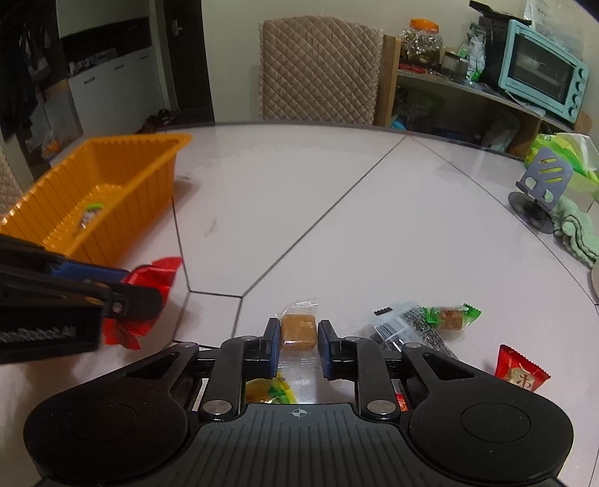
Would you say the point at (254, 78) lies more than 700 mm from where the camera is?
yes
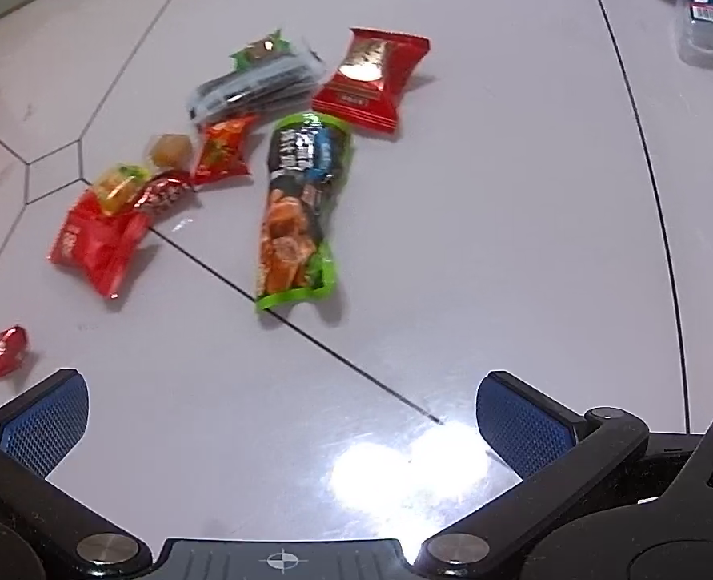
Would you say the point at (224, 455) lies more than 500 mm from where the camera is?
no
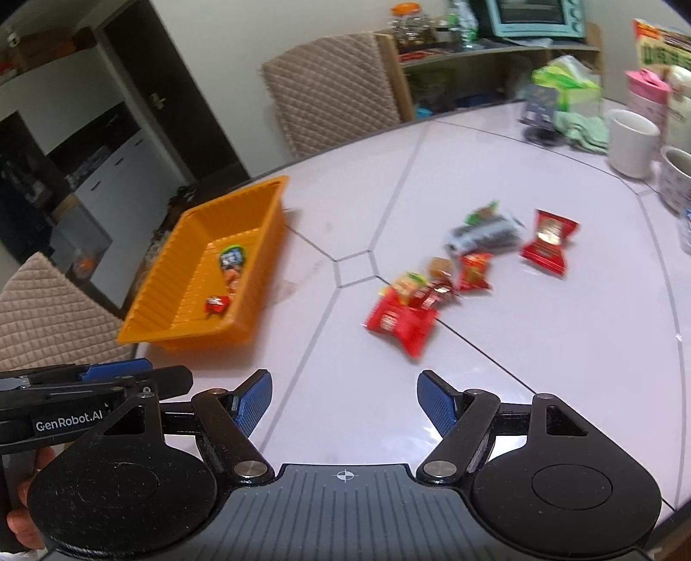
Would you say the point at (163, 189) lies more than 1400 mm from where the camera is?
yes
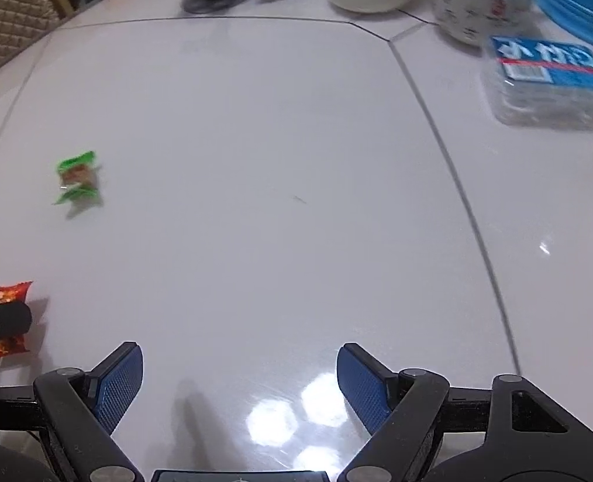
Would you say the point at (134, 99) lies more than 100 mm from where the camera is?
yes
